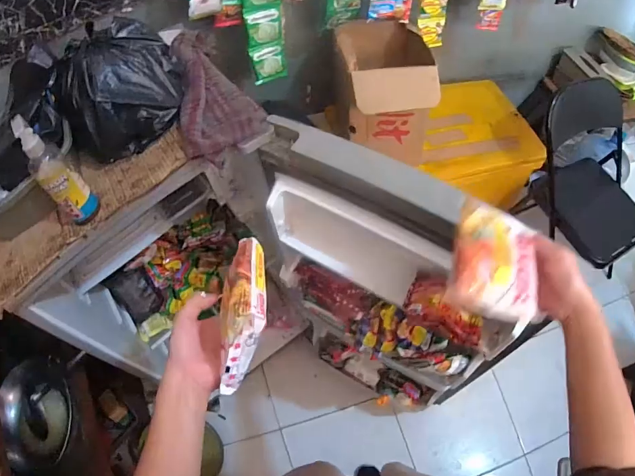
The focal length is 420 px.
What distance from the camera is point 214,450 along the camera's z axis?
120.7 centimetres

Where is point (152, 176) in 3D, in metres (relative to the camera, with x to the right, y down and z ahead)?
(-0.244, -0.099, 0.583)

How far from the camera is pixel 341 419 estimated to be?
141.9 centimetres

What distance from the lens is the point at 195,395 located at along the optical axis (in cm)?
38.8

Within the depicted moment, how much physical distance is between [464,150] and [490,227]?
1.043 metres

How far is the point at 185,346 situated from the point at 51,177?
306mm

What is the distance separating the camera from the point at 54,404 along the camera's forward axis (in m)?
0.887

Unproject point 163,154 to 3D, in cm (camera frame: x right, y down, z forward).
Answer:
(-23.5, -13.5, 60.3)

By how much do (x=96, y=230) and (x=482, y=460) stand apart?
143.0 cm

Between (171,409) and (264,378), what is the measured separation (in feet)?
3.752

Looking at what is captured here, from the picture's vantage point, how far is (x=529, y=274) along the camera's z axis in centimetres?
38.4

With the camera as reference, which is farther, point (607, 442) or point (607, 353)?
point (607, 353)

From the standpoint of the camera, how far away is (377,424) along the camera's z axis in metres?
1.390

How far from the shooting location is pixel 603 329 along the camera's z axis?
348 millimetres

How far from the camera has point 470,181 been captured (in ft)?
4.493

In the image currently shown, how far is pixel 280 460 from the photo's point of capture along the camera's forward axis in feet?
4.275

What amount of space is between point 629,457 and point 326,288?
0.590 meters

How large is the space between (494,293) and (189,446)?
1.117 feet

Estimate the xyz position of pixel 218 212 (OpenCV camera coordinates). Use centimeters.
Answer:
(-28.0, -7.7, 116.5)
